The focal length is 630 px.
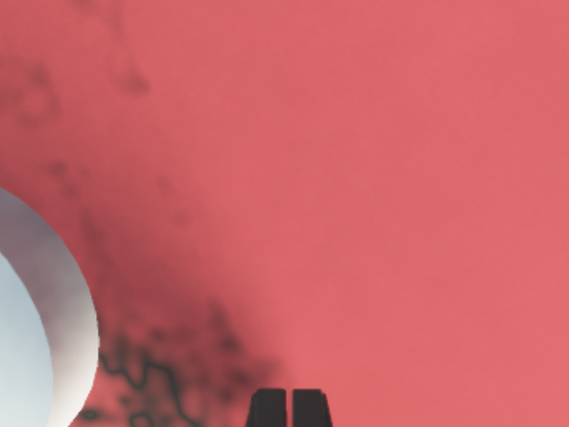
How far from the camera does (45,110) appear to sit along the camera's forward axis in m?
0.124

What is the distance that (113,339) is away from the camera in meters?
0.130

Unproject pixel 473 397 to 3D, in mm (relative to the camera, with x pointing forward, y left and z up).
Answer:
(120, -37, -36)

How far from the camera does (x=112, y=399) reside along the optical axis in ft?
0.436

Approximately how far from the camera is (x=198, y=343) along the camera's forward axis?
128 mm

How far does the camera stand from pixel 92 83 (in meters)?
0.122

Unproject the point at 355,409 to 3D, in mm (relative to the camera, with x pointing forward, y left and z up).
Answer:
(125, -14, -40)

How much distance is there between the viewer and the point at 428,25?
11.1 centimetres

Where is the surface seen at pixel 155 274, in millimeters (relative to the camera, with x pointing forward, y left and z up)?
(127, 26, -13)

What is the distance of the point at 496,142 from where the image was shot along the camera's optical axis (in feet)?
0.368

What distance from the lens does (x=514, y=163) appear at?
0.368 feet

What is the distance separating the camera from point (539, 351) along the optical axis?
0.117m
